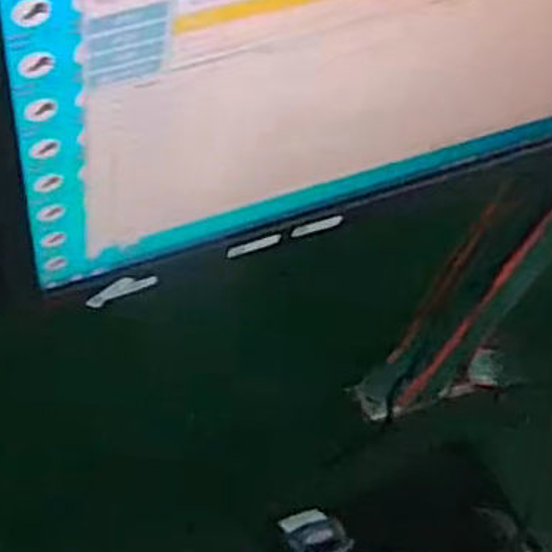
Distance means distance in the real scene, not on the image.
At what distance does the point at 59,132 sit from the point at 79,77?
3.1 cm

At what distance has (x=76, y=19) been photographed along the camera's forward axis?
0.932 feet

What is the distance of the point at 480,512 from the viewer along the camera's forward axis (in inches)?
33.48

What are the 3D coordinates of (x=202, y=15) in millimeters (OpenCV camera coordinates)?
(-27, -93, 311)

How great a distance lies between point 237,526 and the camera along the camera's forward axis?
0.806 meters

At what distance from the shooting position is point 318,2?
0.340 metres

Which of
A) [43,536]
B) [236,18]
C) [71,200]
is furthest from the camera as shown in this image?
[43,536]

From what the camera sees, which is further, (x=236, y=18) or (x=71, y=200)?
(x=71, y=200)

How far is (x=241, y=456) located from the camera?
2.680 feet

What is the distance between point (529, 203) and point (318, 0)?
402mm

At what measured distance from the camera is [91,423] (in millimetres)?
853

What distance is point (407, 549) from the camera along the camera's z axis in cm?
82.6

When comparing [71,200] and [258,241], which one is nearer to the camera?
[71,200]

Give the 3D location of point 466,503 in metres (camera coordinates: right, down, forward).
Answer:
(0.178, 0.217, 0.850)

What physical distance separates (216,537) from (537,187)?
0.415 metres

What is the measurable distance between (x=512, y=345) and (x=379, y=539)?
260mm

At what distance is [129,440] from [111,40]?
1.987ft

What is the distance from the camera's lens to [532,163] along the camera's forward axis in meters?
0.685

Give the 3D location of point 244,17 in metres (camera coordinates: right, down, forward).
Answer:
(-0.012, -0.095, 0.324)

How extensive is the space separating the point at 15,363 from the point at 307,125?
52.2 centimetres

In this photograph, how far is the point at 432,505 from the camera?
0.842 meters

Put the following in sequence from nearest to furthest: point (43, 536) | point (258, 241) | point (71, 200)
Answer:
point (71, 200), point (258, 241), point (43, 536)

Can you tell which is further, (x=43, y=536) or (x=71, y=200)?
(x=43, y=536)
